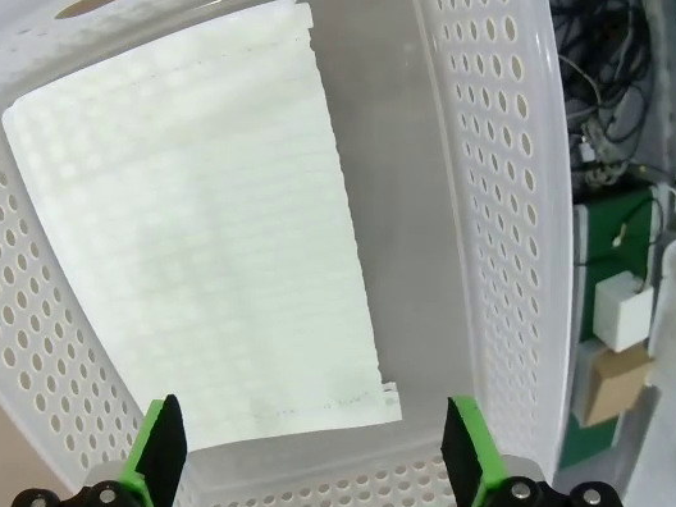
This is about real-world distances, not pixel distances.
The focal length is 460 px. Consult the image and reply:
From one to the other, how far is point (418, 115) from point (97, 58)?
135mm

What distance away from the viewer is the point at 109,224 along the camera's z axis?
7.39 inches

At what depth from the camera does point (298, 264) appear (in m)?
0.208

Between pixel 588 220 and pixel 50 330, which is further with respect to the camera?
pixel 588 220

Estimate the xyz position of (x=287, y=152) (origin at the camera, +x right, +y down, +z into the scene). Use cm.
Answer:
(-2.1, -4.1, 18.6)

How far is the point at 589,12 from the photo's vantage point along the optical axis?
947mm

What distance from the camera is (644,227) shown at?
39.49 inches

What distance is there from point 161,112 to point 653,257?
1.417m

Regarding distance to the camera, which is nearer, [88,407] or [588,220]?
[88,407]

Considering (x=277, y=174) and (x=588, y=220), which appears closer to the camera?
(x=277, y=174)

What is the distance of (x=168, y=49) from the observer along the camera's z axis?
0.162 m

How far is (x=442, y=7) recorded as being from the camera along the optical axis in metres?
0.155

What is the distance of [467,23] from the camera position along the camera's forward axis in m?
0.143

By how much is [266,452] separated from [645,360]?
3.883 feet

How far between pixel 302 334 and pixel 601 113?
1.176 meters

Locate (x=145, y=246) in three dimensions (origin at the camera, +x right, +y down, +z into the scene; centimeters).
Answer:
(-8.6, -0.4, 19.4)

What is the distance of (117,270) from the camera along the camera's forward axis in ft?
0.646
